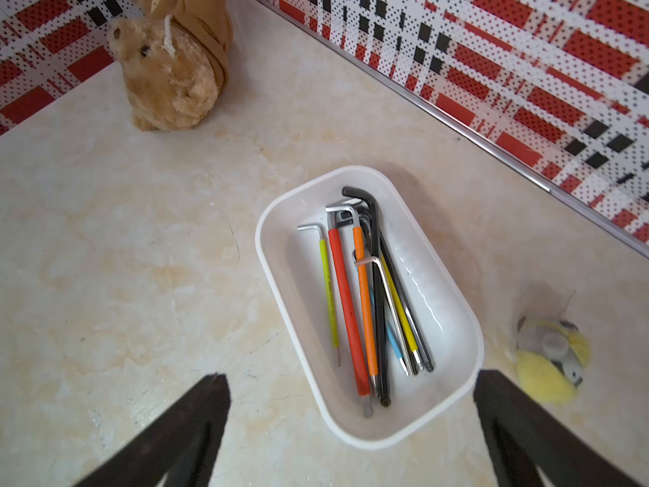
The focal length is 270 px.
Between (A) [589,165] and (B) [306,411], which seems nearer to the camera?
(B) [306,411]

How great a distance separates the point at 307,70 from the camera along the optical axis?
1.584ft

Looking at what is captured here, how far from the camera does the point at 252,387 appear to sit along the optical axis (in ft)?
1.017

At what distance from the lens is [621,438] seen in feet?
0.882

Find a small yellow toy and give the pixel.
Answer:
(547, 366)

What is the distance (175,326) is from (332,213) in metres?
0.228

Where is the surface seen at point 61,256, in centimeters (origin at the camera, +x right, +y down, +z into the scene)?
(-33.6, 1.6, 37.9)

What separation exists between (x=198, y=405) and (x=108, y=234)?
393 mm

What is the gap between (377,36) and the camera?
1.420 feet

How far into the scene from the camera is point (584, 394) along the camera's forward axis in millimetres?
284

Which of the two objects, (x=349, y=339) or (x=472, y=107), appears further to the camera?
(x=472, y=107)

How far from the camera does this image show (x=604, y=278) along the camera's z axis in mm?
329

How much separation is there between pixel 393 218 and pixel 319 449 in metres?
0.250

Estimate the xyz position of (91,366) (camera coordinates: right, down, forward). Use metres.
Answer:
(-0.260, 0.129, 0.331)

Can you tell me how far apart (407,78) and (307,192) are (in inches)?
11.37

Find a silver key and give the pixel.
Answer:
(390,301)

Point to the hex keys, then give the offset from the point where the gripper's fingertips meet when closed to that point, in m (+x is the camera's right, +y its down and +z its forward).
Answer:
(366, 305), offset (0.042, 0.017, 0.218)

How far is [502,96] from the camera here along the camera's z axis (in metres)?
0.361

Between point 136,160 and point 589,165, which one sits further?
point 136,160

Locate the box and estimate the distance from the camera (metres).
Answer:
(441, 295), 0.305 metres

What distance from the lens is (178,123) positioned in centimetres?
37.5
